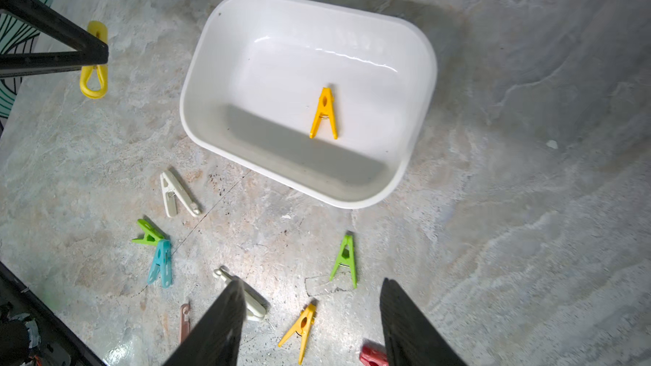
1. After an up-down flip of the picture, where would the white clothespin near (170, 185) sit relative to the red clothespin near (372, 358): left or right?
Left
2. If the white clothespin near (170, 185) and the red clothespin near (372, 358) traded places in a tray, with the red clothespin near (372, 358) moving to where the white clothespin near (170, 185) is, which way in the image would the red clothespin near (372, 358) move, right or left?
Left
